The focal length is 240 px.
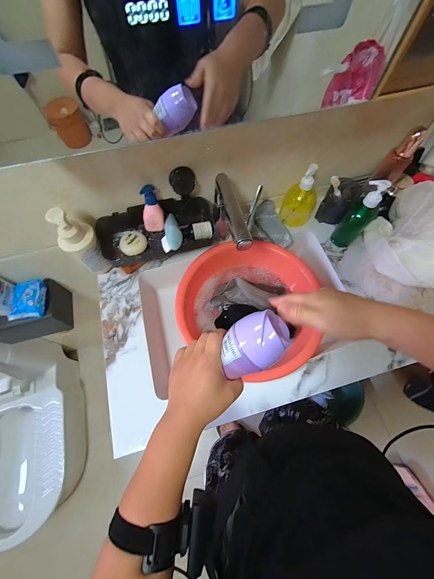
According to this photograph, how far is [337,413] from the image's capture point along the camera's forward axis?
1255 mm

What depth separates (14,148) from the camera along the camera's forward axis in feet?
6.007

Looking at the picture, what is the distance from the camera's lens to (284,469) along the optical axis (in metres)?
0.346

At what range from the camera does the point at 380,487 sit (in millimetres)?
295

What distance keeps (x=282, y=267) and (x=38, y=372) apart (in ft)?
3.956

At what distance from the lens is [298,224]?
69.1cm

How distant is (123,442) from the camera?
48.6 centimetres

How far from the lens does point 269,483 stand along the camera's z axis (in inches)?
13.10

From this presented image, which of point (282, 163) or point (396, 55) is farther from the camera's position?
point (282, 163)

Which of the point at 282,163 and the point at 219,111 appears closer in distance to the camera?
the point at 219,111

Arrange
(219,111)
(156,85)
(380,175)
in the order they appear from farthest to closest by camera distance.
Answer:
(156,85)
(380,175)
(219,111)

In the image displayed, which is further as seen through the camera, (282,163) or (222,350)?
(282,163)

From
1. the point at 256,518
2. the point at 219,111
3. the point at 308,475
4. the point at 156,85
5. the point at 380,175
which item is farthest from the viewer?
the point at 156,85

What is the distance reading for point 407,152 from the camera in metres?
0.521

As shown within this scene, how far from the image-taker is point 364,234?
634 millimetres

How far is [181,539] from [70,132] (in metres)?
2.874

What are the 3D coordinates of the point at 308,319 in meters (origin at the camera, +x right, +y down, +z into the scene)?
(0.106, 0.035, 0.276)

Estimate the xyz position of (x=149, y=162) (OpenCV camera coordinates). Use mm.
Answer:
(-141, -264, 498)

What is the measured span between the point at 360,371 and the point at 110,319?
593 millimetres

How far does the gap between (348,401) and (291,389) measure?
98.0 centimetres

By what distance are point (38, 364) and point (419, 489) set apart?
5.902 ft

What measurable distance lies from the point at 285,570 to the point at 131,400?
0.362 metres

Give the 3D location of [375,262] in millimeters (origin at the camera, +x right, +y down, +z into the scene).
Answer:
(389, -66, 587)
